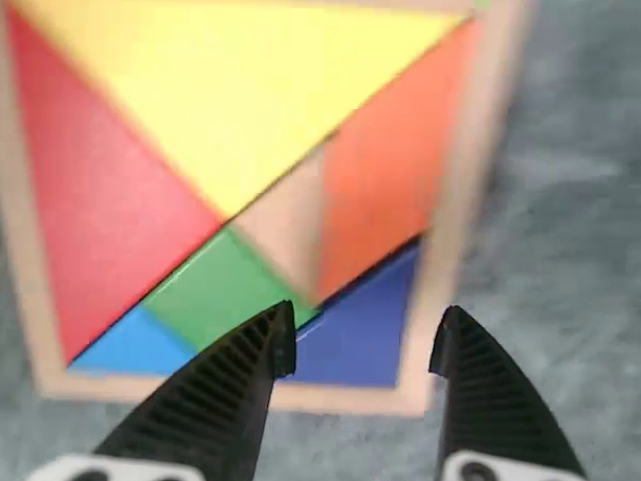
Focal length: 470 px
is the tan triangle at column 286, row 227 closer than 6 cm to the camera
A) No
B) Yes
A) No
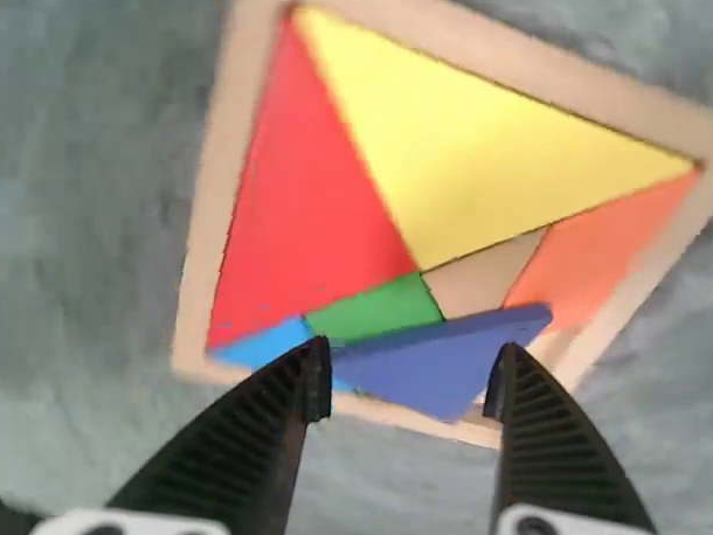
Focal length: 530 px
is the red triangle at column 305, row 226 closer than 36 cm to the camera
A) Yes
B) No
A) Yes
